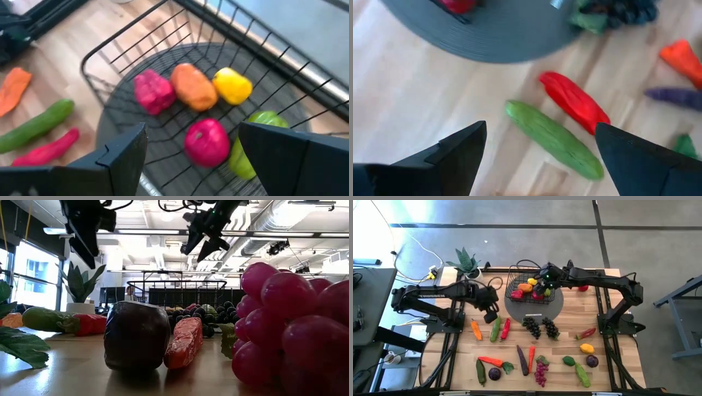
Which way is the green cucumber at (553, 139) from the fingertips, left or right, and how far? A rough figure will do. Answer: Should be 2 cm to the right.
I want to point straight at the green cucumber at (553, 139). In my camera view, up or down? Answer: Camera frame says down.
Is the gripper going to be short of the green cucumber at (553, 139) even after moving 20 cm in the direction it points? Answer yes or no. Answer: No.
